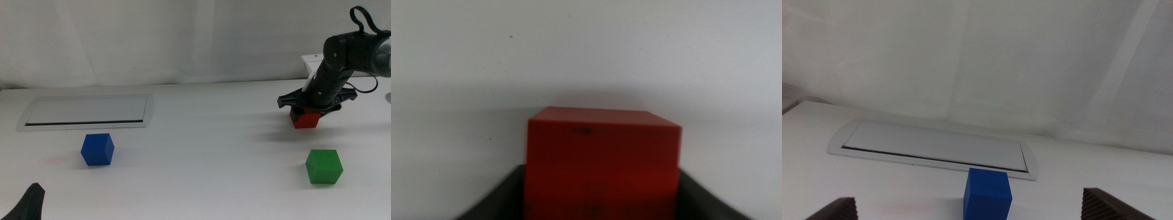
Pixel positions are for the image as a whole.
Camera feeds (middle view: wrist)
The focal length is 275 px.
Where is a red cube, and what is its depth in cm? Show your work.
Position in the image: (601, 164)
Endpoints: (527, 163), (678, 169)
Apparent span = sqrt((678 - 527)^2 + (169 - 163)^2) = 151 px
Real span ≈ 5.3 cm
Depth = focal length * real span / apparent span = 275 * 5.3 / 151 = 9.7 cm
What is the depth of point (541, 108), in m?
0.139
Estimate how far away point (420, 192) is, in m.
0.140
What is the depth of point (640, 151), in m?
0.095
